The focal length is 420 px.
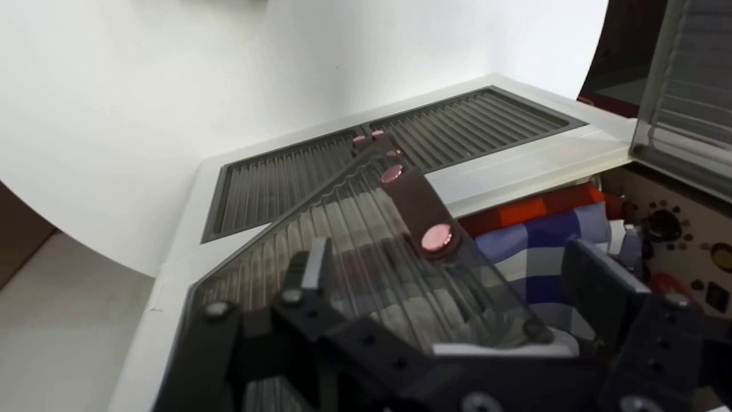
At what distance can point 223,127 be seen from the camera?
1.922 feet

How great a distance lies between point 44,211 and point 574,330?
0.70 meters

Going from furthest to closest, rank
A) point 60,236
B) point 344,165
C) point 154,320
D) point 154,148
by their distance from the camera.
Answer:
point 60,236, point 154,148, point 344,165, point 154,320

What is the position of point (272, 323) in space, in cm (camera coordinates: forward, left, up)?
(11.2, 2.5, -3.1)

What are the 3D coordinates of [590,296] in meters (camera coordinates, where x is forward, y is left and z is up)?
(0.143, -0.076, -0.031)

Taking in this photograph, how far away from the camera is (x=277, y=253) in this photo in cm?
35.5

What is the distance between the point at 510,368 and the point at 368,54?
542 mm

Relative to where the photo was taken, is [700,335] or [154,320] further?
[154,320]

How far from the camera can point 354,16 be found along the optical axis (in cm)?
55.1

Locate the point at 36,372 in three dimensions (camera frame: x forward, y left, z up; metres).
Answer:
(0.758, 0.593, -0.300)

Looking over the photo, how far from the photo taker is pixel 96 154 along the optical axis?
0.57m

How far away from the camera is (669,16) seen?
31.3 centimetres

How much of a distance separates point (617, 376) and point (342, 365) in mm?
54

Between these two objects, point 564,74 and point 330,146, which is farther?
point 564,74

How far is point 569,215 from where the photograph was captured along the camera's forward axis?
1.219ft

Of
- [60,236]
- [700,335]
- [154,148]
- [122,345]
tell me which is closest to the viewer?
[700,335]

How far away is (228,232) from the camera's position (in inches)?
15.80

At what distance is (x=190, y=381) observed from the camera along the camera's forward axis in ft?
0.28

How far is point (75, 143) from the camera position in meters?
0.56

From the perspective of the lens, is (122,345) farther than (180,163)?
Yes

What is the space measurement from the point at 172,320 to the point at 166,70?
0.37 meters

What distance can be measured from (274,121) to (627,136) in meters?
0.43

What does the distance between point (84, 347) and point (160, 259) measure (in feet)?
0.99
